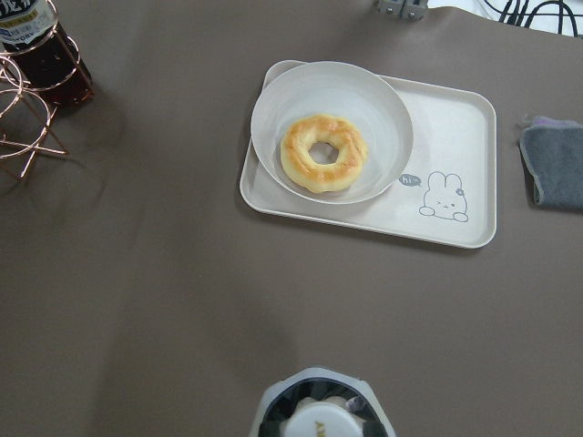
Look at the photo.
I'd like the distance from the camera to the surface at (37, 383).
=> Around 430 mm.
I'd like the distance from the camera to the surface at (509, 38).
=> Around 615 mm.
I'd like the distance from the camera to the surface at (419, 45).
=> Around 605 mm.
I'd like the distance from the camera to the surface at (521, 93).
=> Around 579 mm.
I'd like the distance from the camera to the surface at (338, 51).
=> Around 598 mm.
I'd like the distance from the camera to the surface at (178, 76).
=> Around 575 mm.
